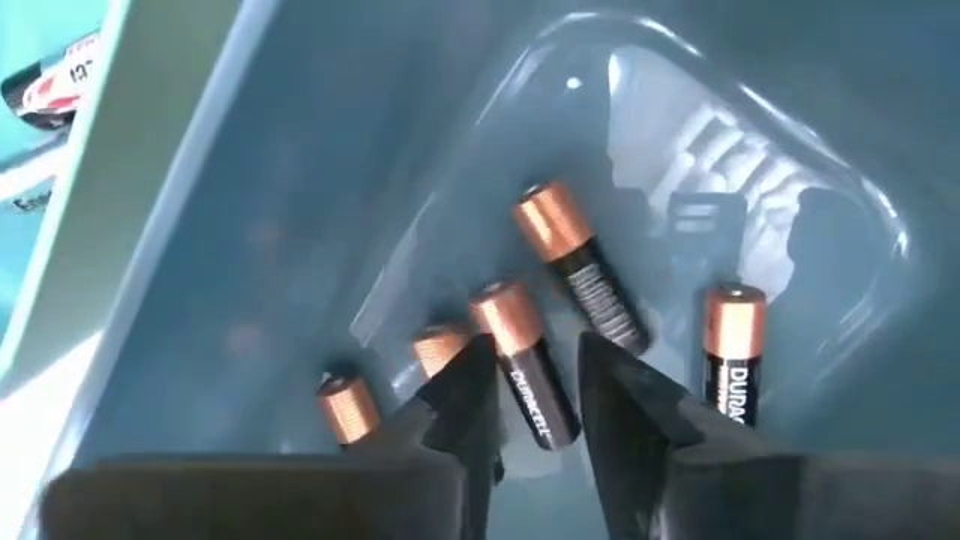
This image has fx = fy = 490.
how far do the fingers have to go forward to get to the copper-topped battery near (521, 375)
Answer in cm. Round it. Reply in plain English.
1 cm.
What vertical offset, in the gripper frame, lies between the copper-topped battery near (521, 375) and the gripper's approach axis, in cm? Round it. Reply in plain English.
I'd say 1 cm down.
